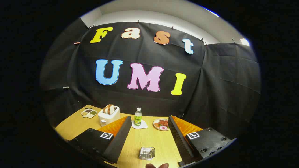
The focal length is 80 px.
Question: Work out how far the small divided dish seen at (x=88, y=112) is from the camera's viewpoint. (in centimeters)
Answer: 54.7 centimeters

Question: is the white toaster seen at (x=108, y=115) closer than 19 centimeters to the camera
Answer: no

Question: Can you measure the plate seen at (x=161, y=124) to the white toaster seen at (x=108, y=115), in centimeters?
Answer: 44.3 centimeters

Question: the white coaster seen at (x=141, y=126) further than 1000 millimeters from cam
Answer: no

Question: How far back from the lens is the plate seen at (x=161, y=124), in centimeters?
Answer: 59.7 centimeters

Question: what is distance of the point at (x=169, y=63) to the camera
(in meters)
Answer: 0.760 meters

